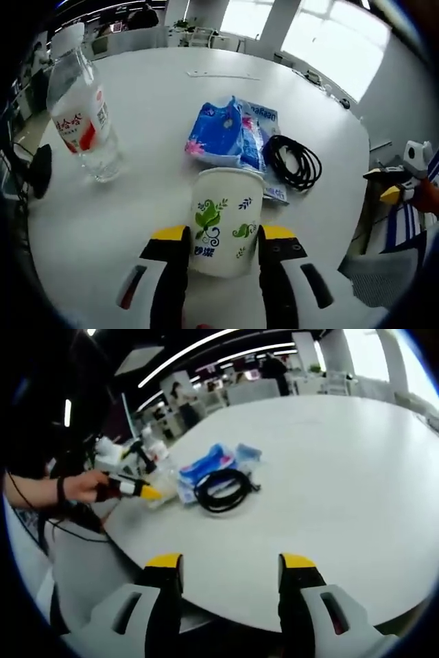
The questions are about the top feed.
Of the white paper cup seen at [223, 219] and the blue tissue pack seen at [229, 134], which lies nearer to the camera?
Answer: The white paper cup
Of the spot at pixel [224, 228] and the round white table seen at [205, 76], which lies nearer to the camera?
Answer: The spot at pixel [224, 228]
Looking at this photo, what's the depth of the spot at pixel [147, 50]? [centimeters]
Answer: ~56.5 centimeters
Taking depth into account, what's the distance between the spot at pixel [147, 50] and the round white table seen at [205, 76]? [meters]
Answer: ~0.581 meters
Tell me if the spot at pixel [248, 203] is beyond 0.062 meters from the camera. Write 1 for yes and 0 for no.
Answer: 1
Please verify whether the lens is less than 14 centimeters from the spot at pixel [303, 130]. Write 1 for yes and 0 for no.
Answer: 0
